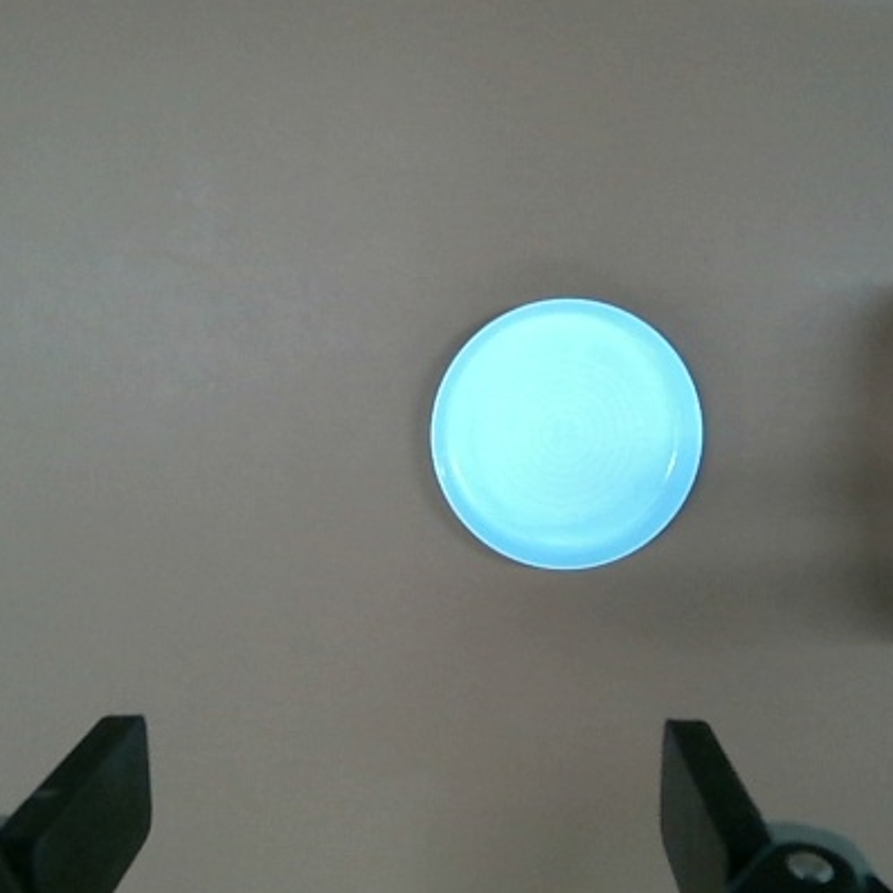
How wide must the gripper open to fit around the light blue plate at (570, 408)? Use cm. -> 18.6 centimetres
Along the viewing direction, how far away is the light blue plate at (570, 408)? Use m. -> It's roughly 0.610 metres from the lens.
